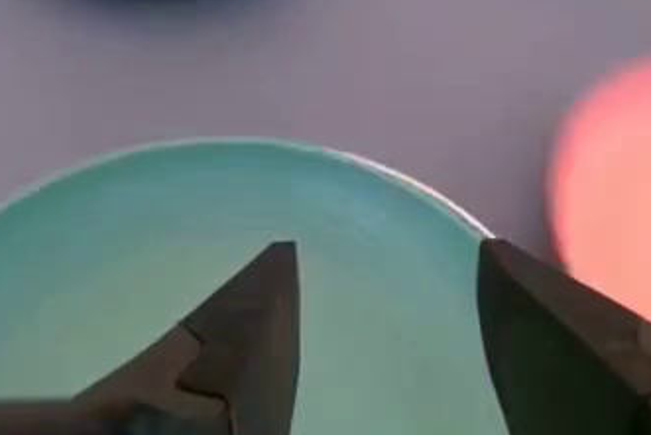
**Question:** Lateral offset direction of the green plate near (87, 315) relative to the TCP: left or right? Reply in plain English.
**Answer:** Left, that's it.

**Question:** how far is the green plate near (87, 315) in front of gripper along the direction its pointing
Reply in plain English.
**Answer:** Looks like 9.5 centimeters.

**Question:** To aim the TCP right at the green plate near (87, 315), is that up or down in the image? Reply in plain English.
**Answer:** Down, toward the green plate near (87, 315).

